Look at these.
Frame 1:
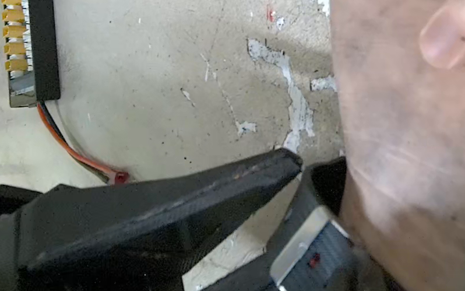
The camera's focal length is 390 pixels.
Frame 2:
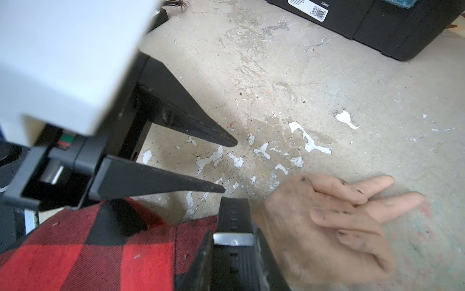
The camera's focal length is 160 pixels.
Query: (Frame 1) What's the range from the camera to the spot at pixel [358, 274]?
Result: ~95 millimetres
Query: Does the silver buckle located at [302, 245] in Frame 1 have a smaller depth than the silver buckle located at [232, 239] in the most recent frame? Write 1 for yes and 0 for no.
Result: 0
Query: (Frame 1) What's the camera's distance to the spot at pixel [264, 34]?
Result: ~198 millimetres
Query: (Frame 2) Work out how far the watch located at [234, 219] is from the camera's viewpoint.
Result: ~101 millimetres
